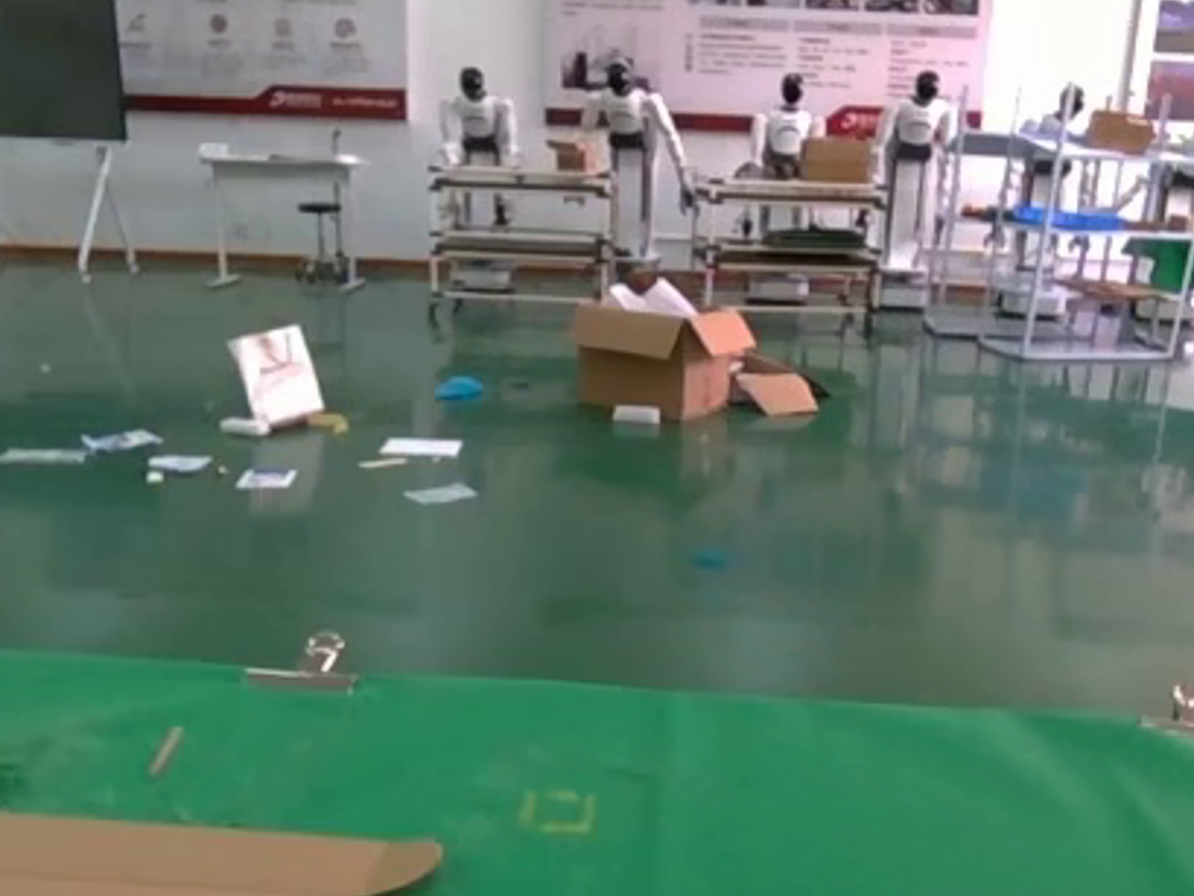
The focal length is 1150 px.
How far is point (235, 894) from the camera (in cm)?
54.7
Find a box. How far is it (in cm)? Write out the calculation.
Location: (640, 360)
Opposite edges: (578, 359), (732, 366)
Apparent size = √((732 - 578)² + (366 - 359)²) = 154 px
Physical size ≈ 59.8 cm
Depth = focal length × physical size / apparent size = 1150 × 59.8 / 154 = 446.6 cm
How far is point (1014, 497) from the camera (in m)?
4.049
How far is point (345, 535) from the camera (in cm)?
327.2
